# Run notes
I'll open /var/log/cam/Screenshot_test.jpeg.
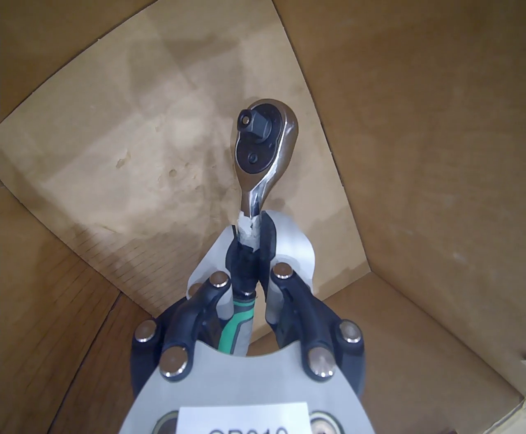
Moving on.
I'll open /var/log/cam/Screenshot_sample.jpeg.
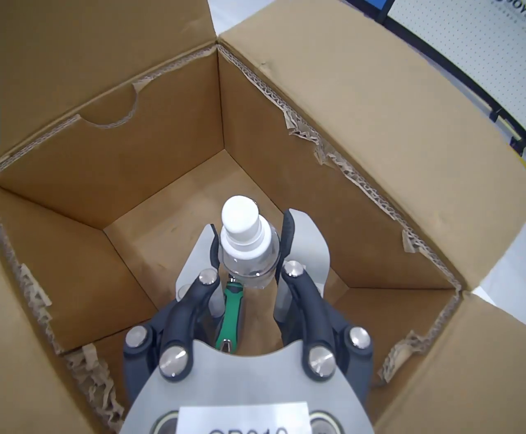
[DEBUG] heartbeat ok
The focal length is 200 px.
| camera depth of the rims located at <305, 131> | 16.6 cm. |
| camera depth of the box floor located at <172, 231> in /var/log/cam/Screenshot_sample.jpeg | 28.2 cm. |
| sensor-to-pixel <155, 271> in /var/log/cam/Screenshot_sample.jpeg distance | 26.5 cm. |
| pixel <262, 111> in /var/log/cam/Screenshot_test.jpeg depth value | 9.5 cm. |
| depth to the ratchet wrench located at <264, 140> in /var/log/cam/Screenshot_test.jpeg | 9.6 cm. |
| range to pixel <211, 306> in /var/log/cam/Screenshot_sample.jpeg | 8.4 cm. |
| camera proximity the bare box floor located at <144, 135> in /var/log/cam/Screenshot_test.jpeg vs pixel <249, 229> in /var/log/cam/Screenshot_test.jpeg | Pixel <249, 229> in /var/log/cam/Screenshot_test.jpeg. |
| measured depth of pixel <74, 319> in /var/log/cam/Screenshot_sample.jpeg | 13.7 cm. |
